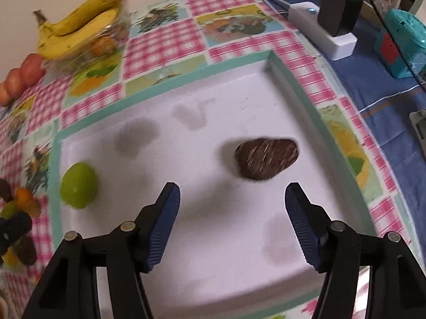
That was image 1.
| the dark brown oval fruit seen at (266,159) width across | 3 cm |
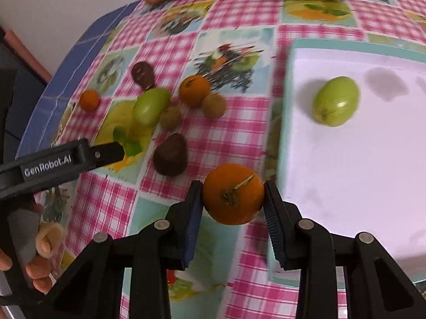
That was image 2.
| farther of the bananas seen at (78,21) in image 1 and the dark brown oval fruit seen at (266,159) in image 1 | the bananas |
